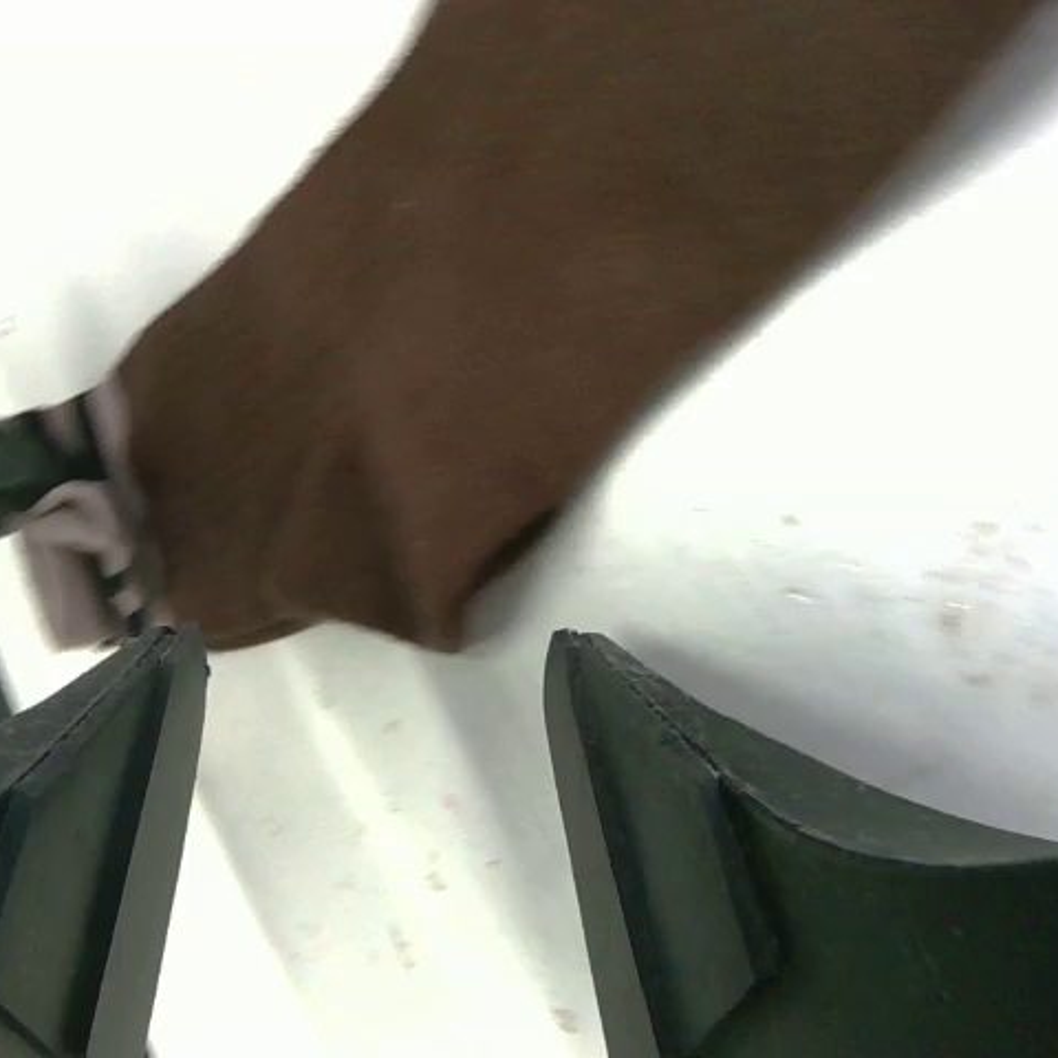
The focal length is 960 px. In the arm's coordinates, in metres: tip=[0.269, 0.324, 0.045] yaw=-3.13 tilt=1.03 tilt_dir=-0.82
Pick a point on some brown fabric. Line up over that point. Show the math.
Brown fabric: pixel (607, 159)
Going straight down, the gripper lands at: (519, 605)
Gap right in the picture: about 0.017 m
Gap up in the picture: about 0.074 m
Picture right, in the arm's axes = (cos(yaw), sin(yaw)) = (cos(-3.13), sin(-3.13)) = (-1.000, -0.012)
Picture up, in the arm's axes = (-sin(yaw), cos(yaw)) = (0.012, -1.000)
Move = gap right * picture right + gap up * picture up = 0.017 * (-1.000, -0.012) + 0.074 * (0.012, -1.000) = (-0.016, -0.074) m
Goal = tip + move = (0.269, 0.324) + (-0.016, -0.074) = (0.253, 0.250) m
Distance to move = sqrt((-0.016)^2 + (-0.074)^2) = 0.076 m
Already lined up (within 0.02 m)? 0.076 >= 0.02, so no
